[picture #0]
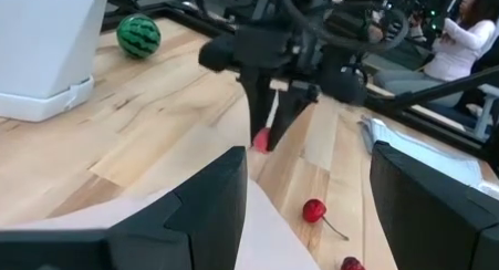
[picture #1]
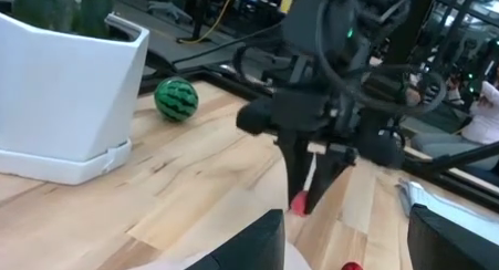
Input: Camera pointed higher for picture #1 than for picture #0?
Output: yes
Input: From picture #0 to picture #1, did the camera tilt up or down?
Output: up
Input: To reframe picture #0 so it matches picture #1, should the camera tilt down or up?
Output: up
